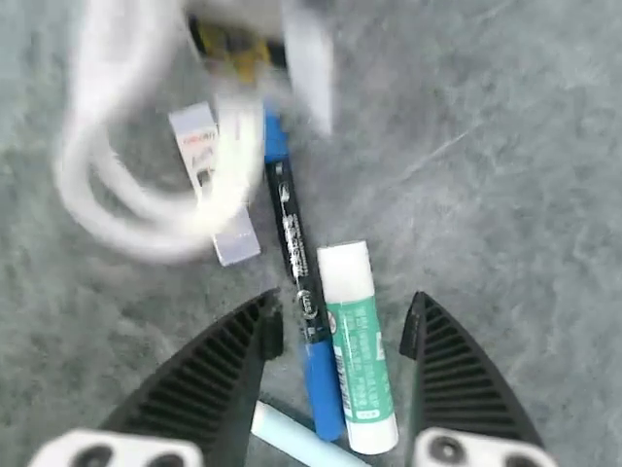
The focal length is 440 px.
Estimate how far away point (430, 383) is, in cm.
9.3
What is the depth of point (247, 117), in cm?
18.1
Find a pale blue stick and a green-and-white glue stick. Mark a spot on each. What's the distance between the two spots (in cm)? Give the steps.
Pale blue stick: pixel (293, 439), depth ~ 17.6 cm
Green-and-white glue stick: pixel (357, 341), depth ~ 17.0 cm
Offset across the image ~ 4.8 cm
Depth offset = 17.6 - 17.0 = 0.6 cm
Straight-line distance = sqrt(offset across the image**2 + depth offset**2) = sqrt(4.8**2 + 0.6**2) = 4.8 cm
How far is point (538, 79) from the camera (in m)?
0.203
